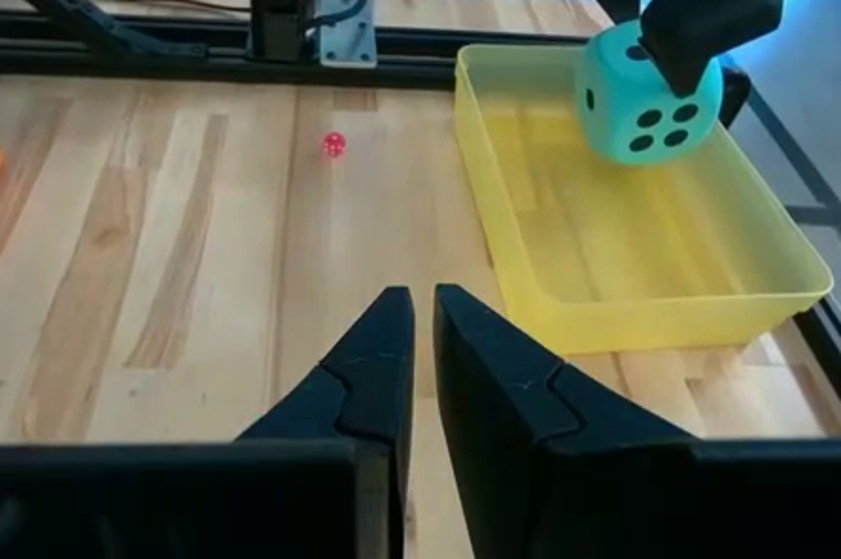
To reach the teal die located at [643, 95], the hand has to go right.
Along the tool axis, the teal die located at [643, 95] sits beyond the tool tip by 12 inches.
